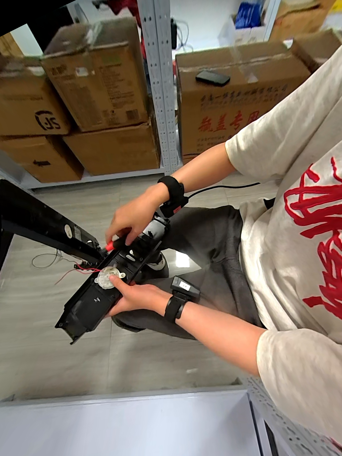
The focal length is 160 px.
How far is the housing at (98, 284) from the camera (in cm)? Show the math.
Edges: (160, 216), (67, 333)
Actual span ≈ 38.8 cm
Apparent span = √((160 − 67)² + (333 − 216)²) = 149 px
Distance = focal length × actual span / apparent span = 160 × 38.8 / 149 = 41.7 cm
